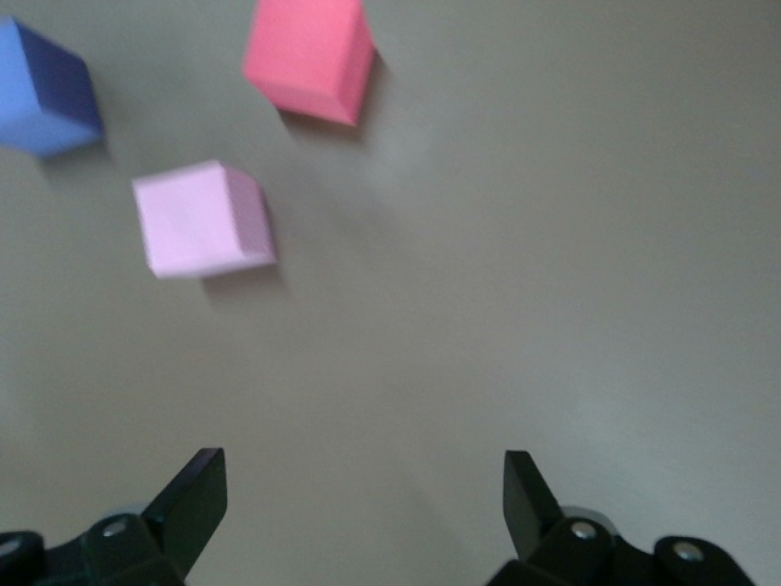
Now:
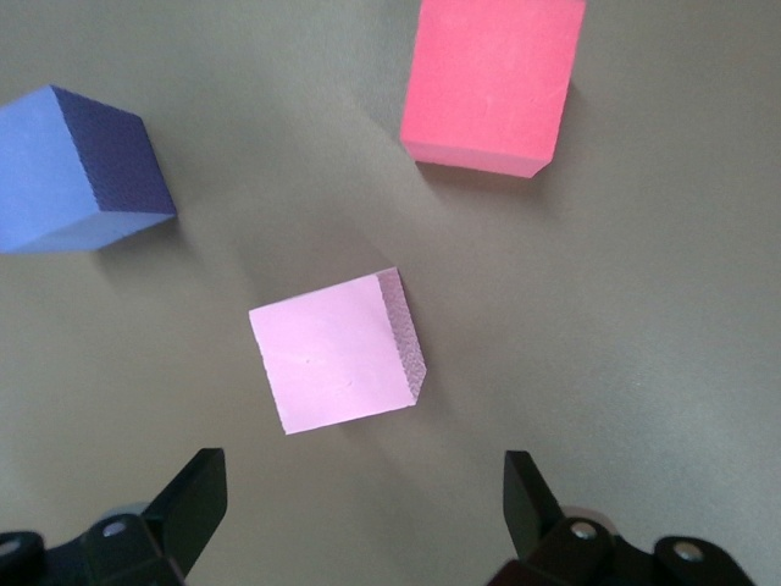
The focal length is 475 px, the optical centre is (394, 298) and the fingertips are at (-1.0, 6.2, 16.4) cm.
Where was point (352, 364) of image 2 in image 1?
[200, 224]
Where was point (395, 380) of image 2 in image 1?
[228, 236]
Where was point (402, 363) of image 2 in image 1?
[235, 227]
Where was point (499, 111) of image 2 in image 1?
[305, 64]
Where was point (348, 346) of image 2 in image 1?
[199, 211]
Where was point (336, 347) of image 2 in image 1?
[190, 212]
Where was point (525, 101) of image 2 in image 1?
[322, 57]
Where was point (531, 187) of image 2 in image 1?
[357, 135]
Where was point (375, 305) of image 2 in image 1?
[217, 183]
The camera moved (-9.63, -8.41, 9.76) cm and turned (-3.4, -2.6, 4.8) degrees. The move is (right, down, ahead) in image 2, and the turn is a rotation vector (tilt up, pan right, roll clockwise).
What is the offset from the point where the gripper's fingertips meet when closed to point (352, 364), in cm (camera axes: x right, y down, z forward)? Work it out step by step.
Match in image 1: (200, 224)
Lens distortion: small
Corrected for the turn = (200, 224) rotated by (3.4, 2.6, -4.8) degrees = (216, 212)
Disparity in y = 212 - 364 = -152 px
Pixels from centre = 212 - 298 = -86 px
Depth = (focal length × move down - pixels from centre × move ahead) / disparity = (475 × (-8.41) - (-86) × 9.76) / (-152) = (-3994.75 - (-839.36)) / (-152) = -3155.39 / (-152) = 20.8 cm
Right of the camera = (x - centre x) × depth / focal length = (352 - 394) × 20.8 / 475 = -1.8 cm
Down from the camera = (y - centre y) × depth / focal length = (364 - 298) × 20.8 / 475 = 2.9 cm
From the fingertips = (right, down, depth) - fingertips = (-1.8, 2.9, 20.8) - (-1.0, 6.2, 16.4) = (-0.8, -3.3, 4.4) cm
Is that point where the fingertips would close? no
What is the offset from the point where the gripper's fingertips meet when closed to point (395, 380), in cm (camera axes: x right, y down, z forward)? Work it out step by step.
Match in image 1: (228, 236)
Lens distortion: small
Corrected for the turn = (228, 236) rotated by (3.4, 2.6, -4.8) degrees = (245, 221)
Disparity in y = 221 - 380 = -159 px
Pixels from centre = 221 - 298 = -77 px
Depth = (focal length × move down - pixels from centre × move ahead) / disparity = (475 × (-8.41) - (-77) × 9.76) / (-159) = (-3994.75 - (-751.52)) / (-159) = -3243.23 / (-159) = 20.4 cm
Right of the camera = (x - centre x) × depth / focal length = (395 - 394) × 20.4 / 475 = 0.0 cm
Down from the camera = (y - centre y) × depth / focal length = (380 - 298) × 20.4 / 475 = 3.5 cm
From the fingertips = (right, down, depth) - fingertips = (0.0, 3.5, 20.4) - (-1.0, 6.2, 16.4) = (1.0, -2.7, 4.0) cm
Is that point where the fingertips would close? no
